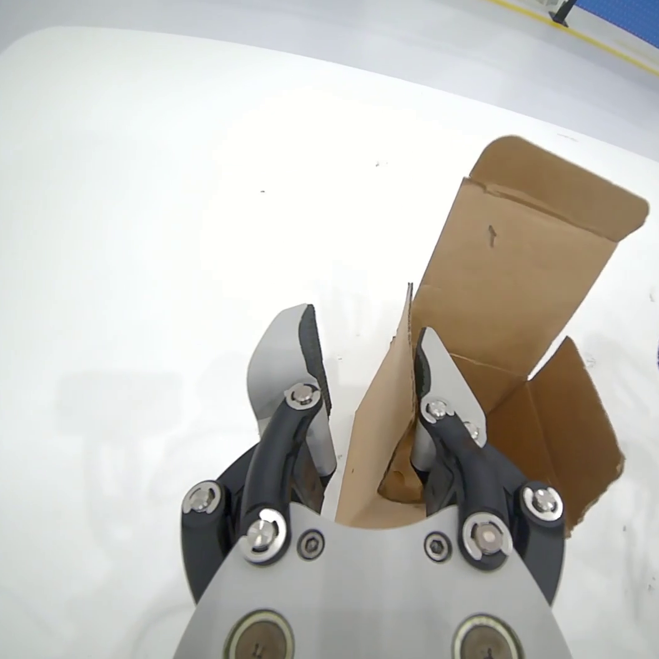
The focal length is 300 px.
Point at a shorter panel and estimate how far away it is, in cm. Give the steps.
Location: (576, 431)
Edge pixels: (556, 350), (597, 499)
Apparent span = √((597 − 556)² + (499 − 350)²) = 155 px
Real span ≈ 6.6 cm
Distance from the camera = focal length × real span / apparent span = 300 × 6.6 / 155 = 12.8 cm
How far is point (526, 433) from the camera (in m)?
0.15
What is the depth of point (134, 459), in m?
0.17
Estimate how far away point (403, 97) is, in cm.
31.8
